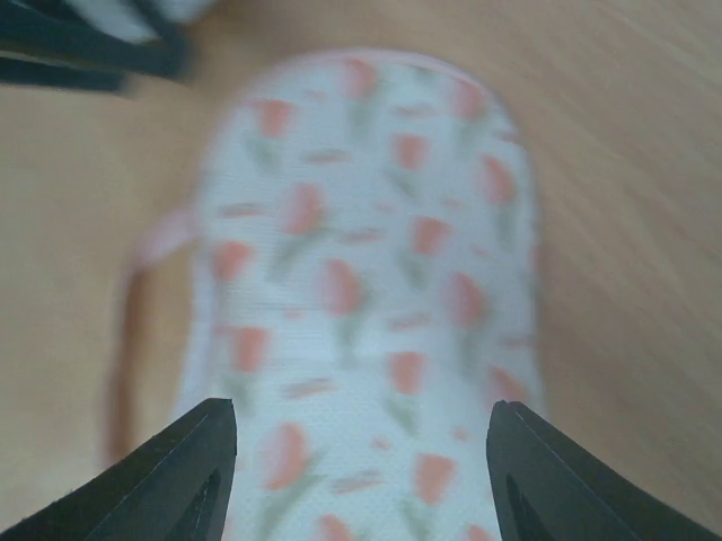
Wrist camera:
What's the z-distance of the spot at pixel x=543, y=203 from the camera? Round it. Approximately 11 inches.
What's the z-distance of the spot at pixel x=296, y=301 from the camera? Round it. Approximately 9 inches.
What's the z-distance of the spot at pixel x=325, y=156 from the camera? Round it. Approximately 9 inches.
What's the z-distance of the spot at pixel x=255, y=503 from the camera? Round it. Approximately 8 inches.
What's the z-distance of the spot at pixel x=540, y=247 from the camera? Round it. Approximately 10 inches.
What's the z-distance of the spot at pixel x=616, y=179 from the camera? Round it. Approximately 11 inches.
